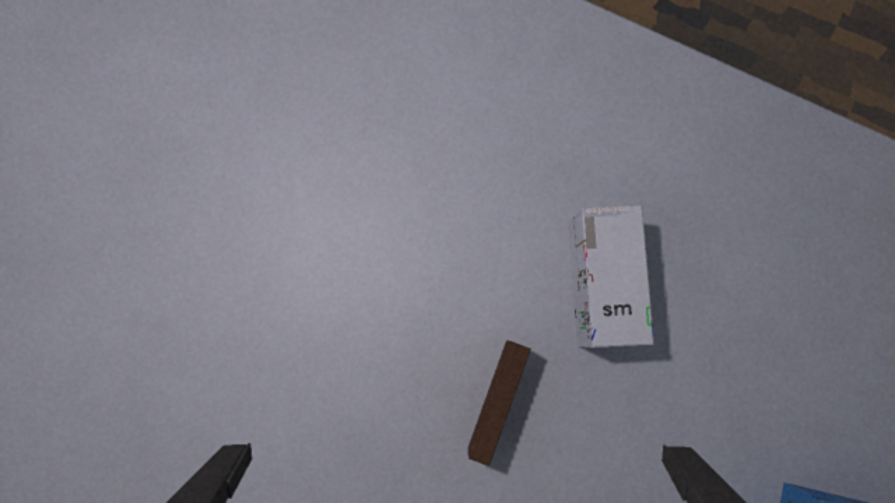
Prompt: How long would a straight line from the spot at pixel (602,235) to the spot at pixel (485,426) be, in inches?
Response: 4.8 in

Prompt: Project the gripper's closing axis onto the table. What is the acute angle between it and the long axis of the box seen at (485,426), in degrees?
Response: 70 deg

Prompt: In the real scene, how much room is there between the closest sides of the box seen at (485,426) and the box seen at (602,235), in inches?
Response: 1.2 in

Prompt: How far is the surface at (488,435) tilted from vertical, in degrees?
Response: 90 deg

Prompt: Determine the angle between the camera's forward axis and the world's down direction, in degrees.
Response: 7 deg

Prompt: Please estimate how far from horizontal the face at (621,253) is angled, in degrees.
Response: 0 deg

